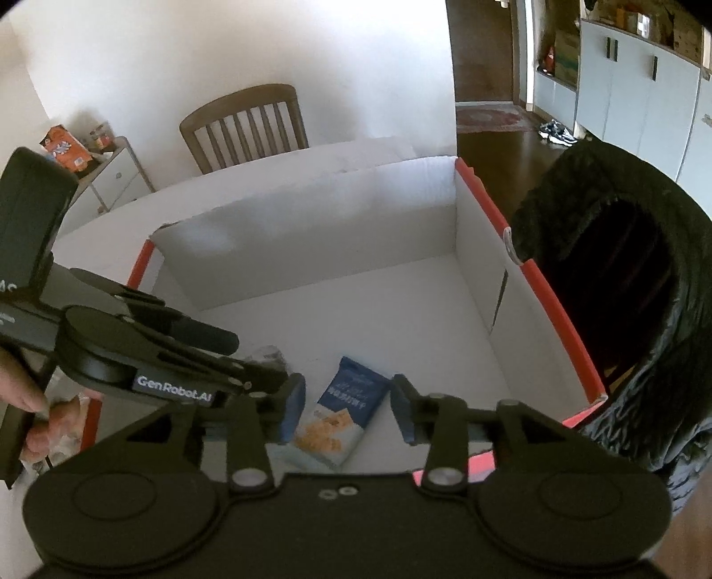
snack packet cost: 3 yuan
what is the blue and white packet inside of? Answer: the white box with red edges
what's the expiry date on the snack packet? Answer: can't tell from the photo
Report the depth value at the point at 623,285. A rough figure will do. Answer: 40 cm
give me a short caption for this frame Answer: Grippers reaching into an open cardboard box
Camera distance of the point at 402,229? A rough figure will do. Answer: 28 cm
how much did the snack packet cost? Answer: 3 yuan
